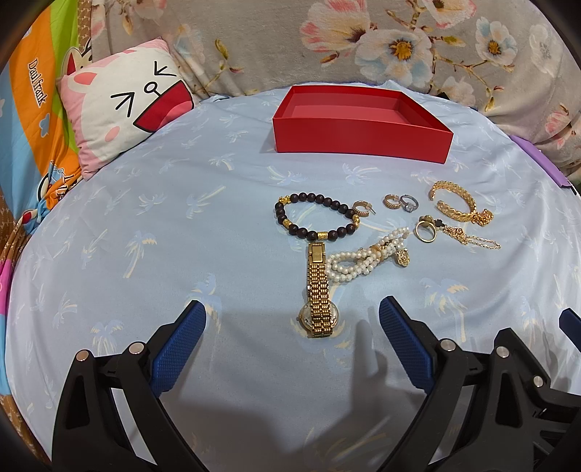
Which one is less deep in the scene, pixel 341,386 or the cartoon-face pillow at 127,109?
pixel 341,386
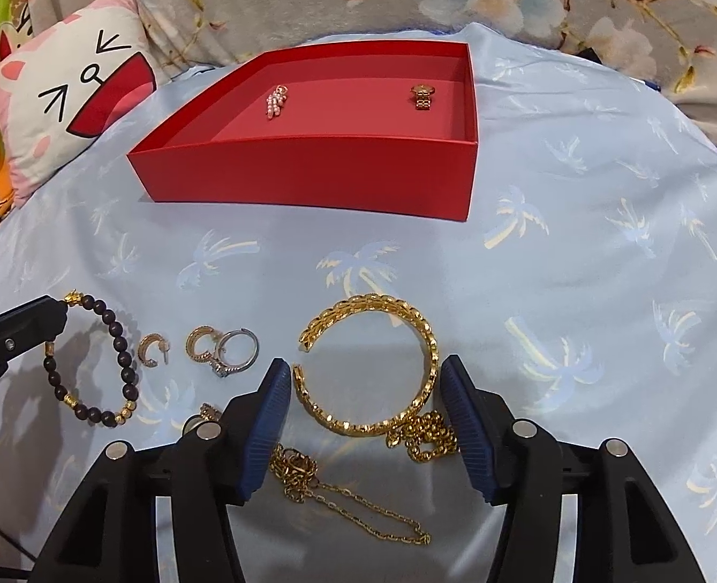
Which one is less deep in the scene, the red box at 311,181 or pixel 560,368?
pixel 560,368
